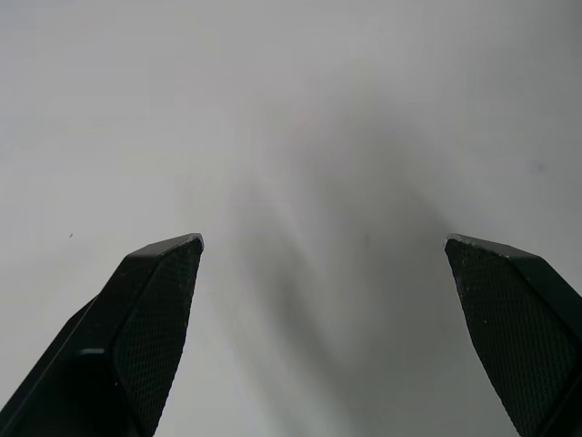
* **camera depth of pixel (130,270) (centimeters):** 6.8
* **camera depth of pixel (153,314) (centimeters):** 6.8
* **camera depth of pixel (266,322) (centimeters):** 15.8
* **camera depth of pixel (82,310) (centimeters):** 6.4
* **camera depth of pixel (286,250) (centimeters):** 17.0
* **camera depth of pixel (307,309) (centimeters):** 16.0
